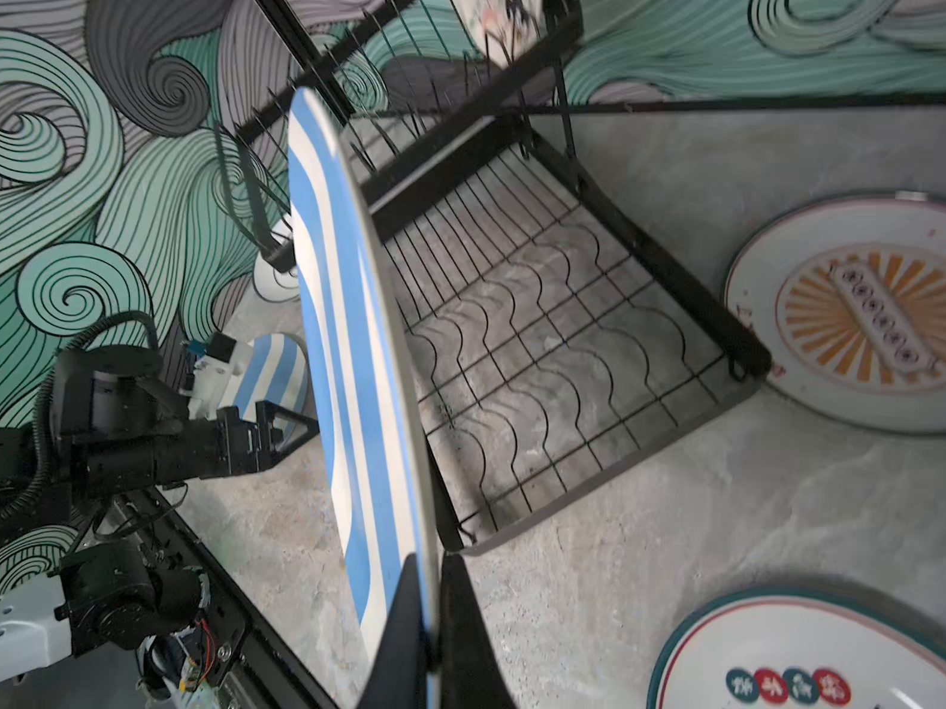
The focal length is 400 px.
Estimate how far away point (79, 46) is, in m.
0.53
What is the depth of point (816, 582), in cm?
28.4
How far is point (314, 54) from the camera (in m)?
0.75
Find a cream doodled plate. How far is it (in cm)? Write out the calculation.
Location: (861, 283)
Endpoints: (858, 196), (858, 424)
Apparent size = 424 - 196 = 228 px
Physical size ≈ 18.9 cm
Distance = focal length × physical size / apparent size = 400 × 18.9 / 228 = 33.2 cm
